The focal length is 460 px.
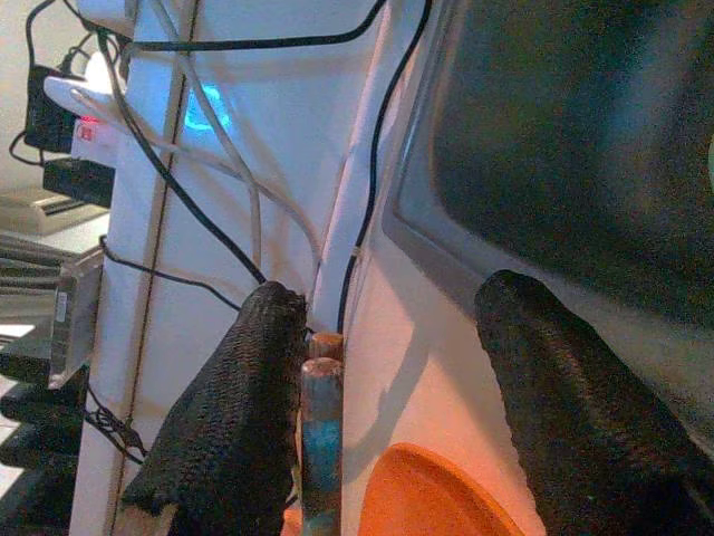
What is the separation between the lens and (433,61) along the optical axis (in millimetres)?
356

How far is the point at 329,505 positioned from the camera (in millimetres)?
95

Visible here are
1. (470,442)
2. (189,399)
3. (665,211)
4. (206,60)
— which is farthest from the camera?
(206,60)

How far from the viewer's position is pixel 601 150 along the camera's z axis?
340 mm

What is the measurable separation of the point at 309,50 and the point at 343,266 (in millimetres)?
202

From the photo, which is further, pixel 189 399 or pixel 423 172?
pixel 423 172

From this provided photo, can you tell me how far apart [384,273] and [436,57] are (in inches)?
6.90

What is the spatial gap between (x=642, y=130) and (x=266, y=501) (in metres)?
0.37

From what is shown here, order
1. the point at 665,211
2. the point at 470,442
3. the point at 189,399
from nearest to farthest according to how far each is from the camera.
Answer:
the point at 189,399 < the point at 470,442 < the point at 665,211

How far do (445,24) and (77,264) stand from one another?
0.37 meters

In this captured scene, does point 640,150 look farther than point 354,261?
No

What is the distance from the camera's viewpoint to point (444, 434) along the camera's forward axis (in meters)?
0.21

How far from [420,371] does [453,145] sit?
0.563 ft

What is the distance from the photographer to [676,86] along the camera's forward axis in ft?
1.05

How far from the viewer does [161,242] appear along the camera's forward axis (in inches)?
16.72

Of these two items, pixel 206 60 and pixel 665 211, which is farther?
pixel 206 60

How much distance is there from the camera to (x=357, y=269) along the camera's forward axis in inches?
17.65

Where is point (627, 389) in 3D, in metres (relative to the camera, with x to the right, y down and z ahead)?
(0.039, 0.017, 0.064)

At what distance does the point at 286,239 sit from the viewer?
0.45m

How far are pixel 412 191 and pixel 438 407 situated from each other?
17.7cm

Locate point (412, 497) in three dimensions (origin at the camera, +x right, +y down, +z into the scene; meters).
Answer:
(0.025, 0.105, 0.209)

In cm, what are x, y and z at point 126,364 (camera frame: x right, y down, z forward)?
(-23.3, 9.5, 45.4)

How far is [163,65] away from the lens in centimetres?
37.3
